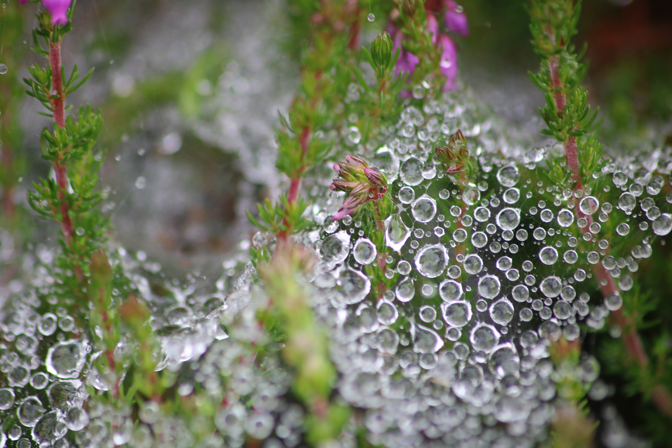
> Find the distance between the flowering heather sprig seen at x=357, y=185 and the camera. Measure in centimeters. Reply in plain English.
It's about 7.4 cm away.
> What depth does the camera see the reddish-brown stem seen at x=59, y=165 at, in centimeters? Reply in plain English.
8.0 cm, roughly.
> How far does the unopened flower bud seen at x=454, y=154 sit from the reddish-brown stem seen at x=59, y=165, in centimeters? Reply in plain English.
Looks like 6.5 cm.
> what is distance of pixel x=627, y=342 to the camera
Measure in centimeters. Reply in plain English.
Approximately 8.4 cm.
